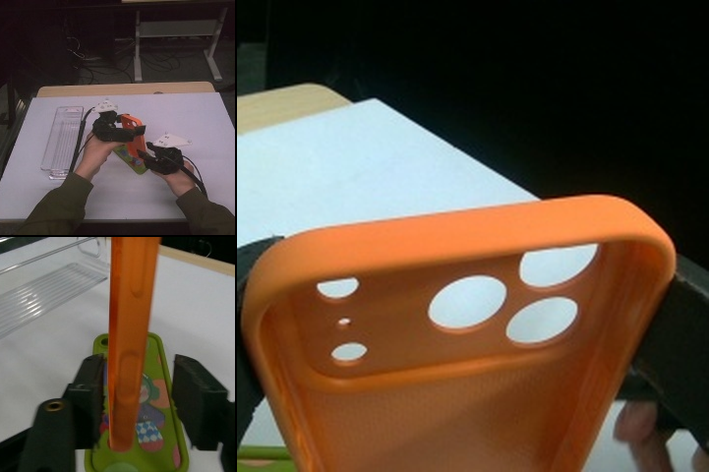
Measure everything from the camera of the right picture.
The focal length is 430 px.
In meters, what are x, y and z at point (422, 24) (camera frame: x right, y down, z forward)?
(-0.145, -0.605, 1.210)

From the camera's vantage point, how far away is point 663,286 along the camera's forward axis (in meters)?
0.081

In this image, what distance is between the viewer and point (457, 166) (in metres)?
0.463

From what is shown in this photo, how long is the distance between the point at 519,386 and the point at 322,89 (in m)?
0.540

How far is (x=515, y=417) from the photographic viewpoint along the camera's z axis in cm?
10.8

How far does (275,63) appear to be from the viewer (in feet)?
4.540

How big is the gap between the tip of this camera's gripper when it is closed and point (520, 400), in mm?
37

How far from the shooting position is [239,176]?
13.03 inches

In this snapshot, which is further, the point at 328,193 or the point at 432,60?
the point at 432,60

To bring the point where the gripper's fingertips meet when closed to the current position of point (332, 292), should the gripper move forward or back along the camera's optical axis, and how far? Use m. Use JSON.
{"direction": "forward", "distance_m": 0.169}

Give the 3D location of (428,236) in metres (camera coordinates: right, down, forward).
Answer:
(-0.007, 0.000, 0.065)

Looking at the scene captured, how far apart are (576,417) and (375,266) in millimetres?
77

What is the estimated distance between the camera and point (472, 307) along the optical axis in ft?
1.052

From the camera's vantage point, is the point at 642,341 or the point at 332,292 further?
the point at 332,292

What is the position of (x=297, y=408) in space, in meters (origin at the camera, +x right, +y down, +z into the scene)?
(-0.036, 0.036, 0.084)

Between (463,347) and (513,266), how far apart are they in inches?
0.89

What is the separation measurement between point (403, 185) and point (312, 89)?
240mm

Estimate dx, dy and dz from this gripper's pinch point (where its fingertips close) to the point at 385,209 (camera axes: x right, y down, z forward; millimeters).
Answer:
(-70, -31, 253)

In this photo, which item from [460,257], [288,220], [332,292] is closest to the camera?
[460,257]

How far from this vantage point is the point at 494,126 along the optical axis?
1124 millimetres

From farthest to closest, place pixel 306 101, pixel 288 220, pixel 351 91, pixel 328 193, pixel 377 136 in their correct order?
pixel 351 91 → pixel 306 101 → pixel 377 136 → pixel 328 193 → pixel 288 220

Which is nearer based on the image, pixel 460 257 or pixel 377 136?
pixel 460 257

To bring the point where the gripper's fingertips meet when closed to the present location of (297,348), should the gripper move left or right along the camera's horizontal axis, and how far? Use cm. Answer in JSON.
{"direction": "left", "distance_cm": 2.6}

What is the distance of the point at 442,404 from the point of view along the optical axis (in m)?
0.097

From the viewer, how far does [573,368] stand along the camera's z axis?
0.101 metres

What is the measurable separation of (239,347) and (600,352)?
7.4 centimetres

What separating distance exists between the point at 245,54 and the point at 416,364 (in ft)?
7.864
